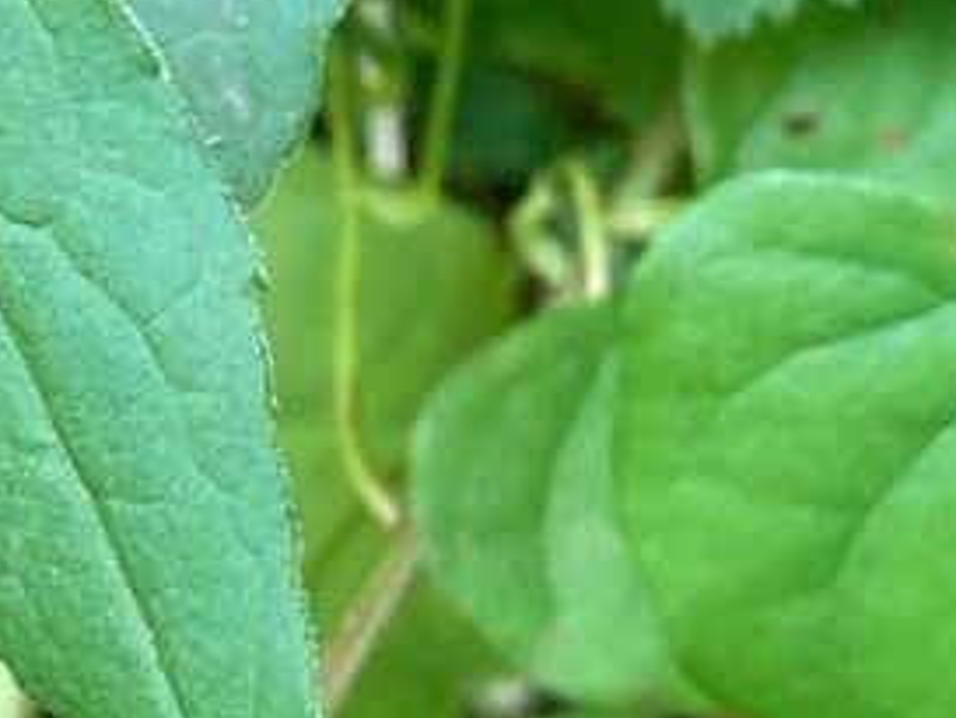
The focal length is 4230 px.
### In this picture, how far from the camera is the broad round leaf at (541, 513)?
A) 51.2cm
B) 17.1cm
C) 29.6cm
C

